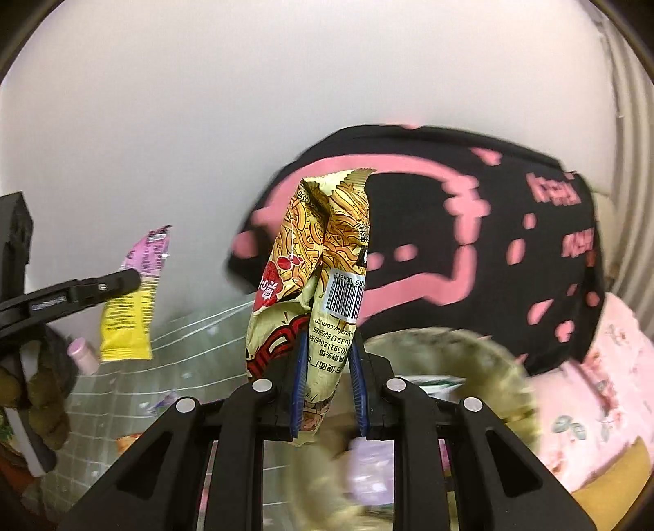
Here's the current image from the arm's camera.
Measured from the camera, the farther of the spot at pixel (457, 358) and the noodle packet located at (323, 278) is the spot at pixel (457, 358).
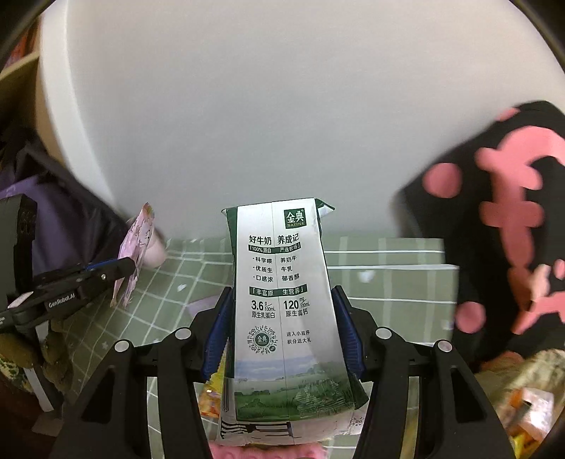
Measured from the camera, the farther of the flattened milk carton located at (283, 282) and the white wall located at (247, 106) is the white wall.
